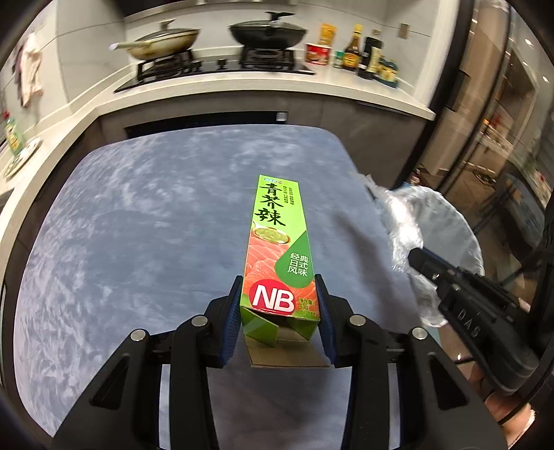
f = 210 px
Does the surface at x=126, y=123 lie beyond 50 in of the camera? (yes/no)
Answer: No
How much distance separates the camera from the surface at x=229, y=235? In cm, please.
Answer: 26.7 cm
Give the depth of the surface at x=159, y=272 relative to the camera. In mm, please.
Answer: 227 mm
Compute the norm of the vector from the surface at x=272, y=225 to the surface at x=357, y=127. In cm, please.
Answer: 75.6 cm
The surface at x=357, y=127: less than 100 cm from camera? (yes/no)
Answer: Yes
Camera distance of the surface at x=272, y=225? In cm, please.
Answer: 13.4 cm
